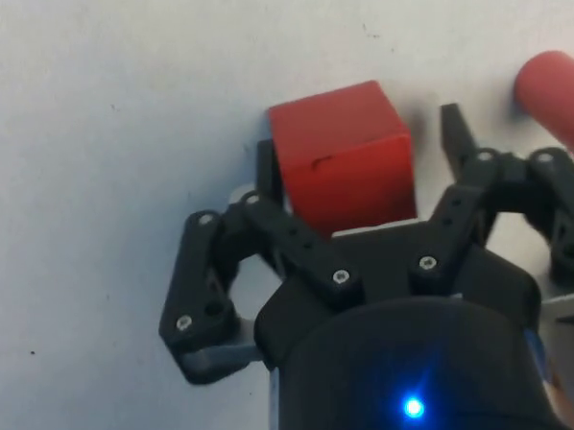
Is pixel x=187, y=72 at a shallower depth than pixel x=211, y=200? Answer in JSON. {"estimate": true}
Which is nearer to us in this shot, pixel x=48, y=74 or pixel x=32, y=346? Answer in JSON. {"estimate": "pixel x=48, y=74"}
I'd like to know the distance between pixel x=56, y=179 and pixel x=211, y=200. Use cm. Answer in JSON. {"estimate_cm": 6.9}
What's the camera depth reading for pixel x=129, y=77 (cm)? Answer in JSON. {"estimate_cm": 23.9}
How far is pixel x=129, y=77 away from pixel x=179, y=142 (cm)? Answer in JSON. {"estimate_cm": 3.5}
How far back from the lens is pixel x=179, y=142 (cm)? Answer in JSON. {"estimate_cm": 25.8}
